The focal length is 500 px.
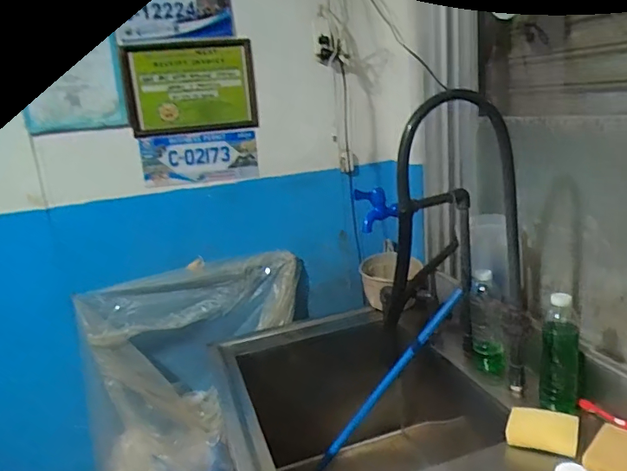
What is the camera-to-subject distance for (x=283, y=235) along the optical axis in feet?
4.915

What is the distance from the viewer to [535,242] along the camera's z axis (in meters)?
1.104

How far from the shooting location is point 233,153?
1371 millimetres

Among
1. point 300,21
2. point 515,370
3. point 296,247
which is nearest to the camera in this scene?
point 515,370

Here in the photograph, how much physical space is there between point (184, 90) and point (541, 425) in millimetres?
1100

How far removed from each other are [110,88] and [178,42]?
20.3cm

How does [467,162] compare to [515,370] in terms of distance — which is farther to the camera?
[467,162]

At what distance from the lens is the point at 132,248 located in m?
1.210

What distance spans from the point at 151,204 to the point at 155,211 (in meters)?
0.029

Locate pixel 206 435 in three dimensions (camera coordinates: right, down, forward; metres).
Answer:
(-0.277, 0.519, 1.296)

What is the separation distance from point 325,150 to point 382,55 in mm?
302

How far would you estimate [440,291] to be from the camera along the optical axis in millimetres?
1338

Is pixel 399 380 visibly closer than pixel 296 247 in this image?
Yes

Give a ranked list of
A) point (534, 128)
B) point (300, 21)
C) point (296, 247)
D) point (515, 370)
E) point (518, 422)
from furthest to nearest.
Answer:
point (296, 247) > point (300, 21) > point (534, 128) > point (515, 370) > point (518, 422)

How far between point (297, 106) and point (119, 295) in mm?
700

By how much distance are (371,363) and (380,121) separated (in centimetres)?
68.7

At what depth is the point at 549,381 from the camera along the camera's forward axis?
2.840 feet

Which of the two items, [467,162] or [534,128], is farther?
[467,162]

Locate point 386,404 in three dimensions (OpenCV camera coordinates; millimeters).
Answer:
(191, 443, 1310)

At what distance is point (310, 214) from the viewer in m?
1.499

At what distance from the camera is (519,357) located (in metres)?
0.917

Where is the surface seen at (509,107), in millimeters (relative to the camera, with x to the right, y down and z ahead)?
(546, -356, 1395)

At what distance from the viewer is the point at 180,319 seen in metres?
1.390
